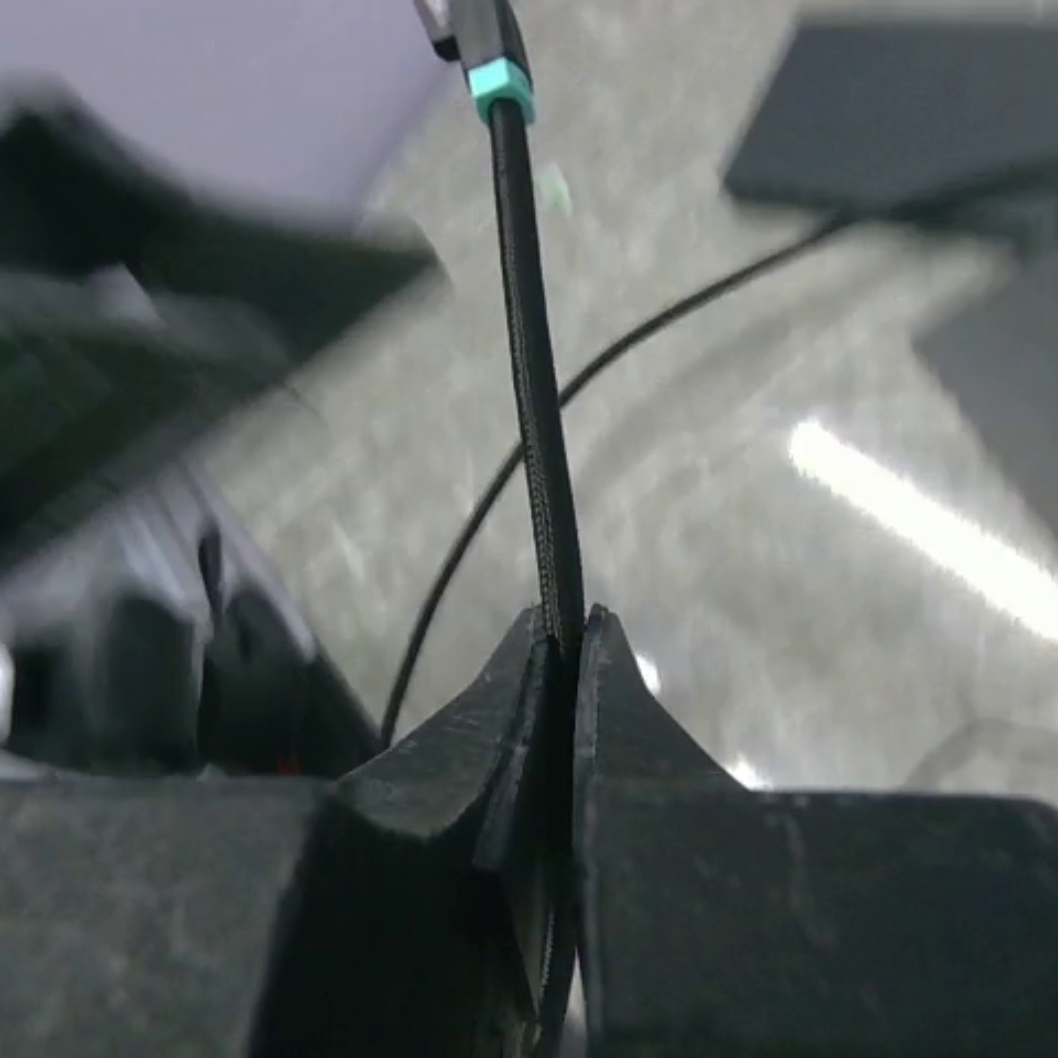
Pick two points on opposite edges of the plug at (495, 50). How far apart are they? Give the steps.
True size ≈ 1.1 cm
Opposite edges: (461, 66), (523, 39)
Size in pixels = √((523 − 461)² + (66 − 39)²) = 68 px
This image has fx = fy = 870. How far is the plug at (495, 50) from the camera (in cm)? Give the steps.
Depth = focal length × true size ÷ size in pixels = 870 × 1.1 ÷ 68 = 14.1 cm
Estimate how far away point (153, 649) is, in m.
0.40
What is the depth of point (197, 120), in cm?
56.4
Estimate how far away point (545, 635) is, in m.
0.13
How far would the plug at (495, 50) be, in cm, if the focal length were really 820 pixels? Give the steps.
Depth = focal length × true size ÷ size in pixels = 820 × 1.1 ÷ 68 = 13.3 cm
